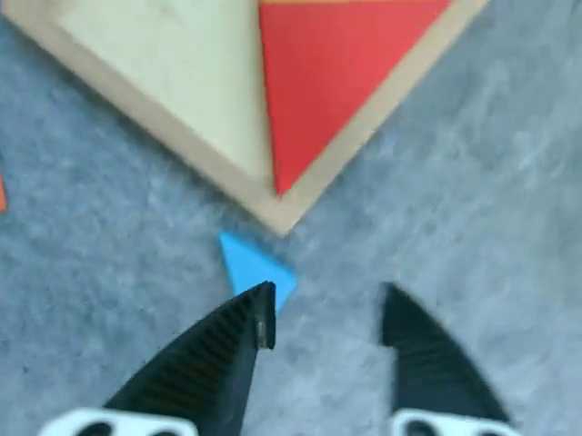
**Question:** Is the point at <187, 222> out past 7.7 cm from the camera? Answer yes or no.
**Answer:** yes

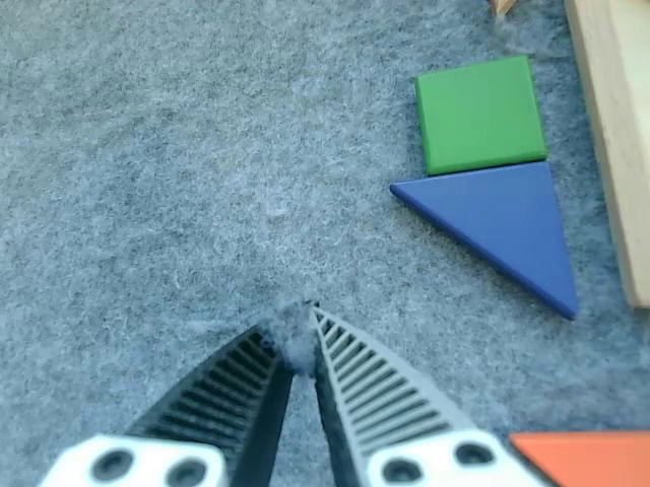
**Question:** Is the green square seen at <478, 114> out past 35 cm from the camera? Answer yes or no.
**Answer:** no

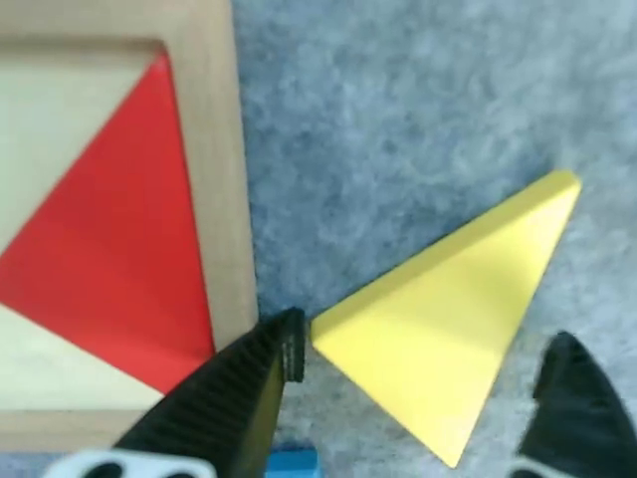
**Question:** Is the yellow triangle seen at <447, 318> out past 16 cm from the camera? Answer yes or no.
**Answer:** no

